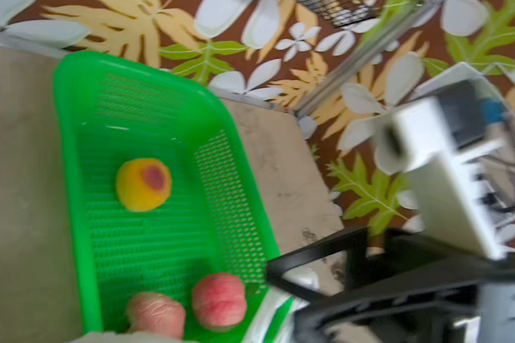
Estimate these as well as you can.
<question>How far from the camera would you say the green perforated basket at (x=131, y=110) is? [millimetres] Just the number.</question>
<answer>471</answer>
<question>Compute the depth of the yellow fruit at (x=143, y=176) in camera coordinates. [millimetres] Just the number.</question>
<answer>400</answer>
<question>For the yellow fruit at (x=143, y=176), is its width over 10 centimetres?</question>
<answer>no</answer>
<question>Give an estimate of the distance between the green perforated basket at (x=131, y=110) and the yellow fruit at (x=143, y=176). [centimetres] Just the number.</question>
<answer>12</answer>
